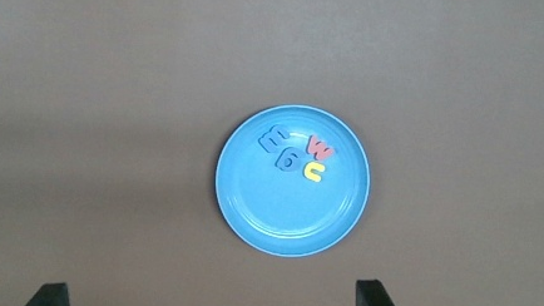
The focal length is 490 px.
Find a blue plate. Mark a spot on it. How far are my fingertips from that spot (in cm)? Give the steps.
Where the fingertips would meet: pixel (214, 287), depth ≈ 16.4 cm
Blue plate: pixel (291, 174), depth ≈ 63.9 cm
Ahead = object depth - fingertip depth = 63.9 - 16.4 = 47.5 cm
Right of the fingertips ≈ 7.0 cm
Down from the fingertips ≈ 2.4 cm
Total distance = √(ahead² + right² + down²) = √(47.5² + 7.0² + 2.4²) = 48.1 cm
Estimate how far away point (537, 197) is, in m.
0.655
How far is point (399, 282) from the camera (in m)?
0.661
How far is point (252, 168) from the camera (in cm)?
63.6
